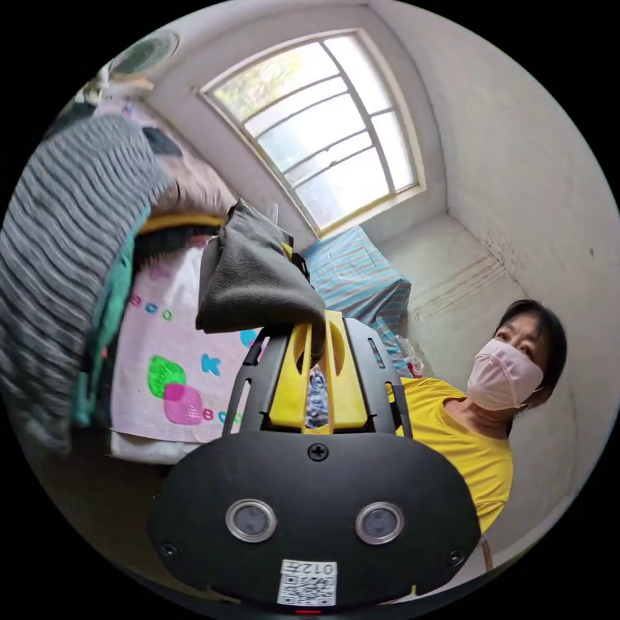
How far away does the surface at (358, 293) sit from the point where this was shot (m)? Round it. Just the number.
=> 1.80
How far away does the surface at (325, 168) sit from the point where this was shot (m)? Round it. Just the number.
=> 1.89
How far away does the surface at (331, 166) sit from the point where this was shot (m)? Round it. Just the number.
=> 1.86
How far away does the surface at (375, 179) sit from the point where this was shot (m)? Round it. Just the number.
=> 2.09
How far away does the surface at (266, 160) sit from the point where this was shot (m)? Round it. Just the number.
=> 1.66
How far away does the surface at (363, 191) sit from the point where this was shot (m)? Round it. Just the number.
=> 2.22
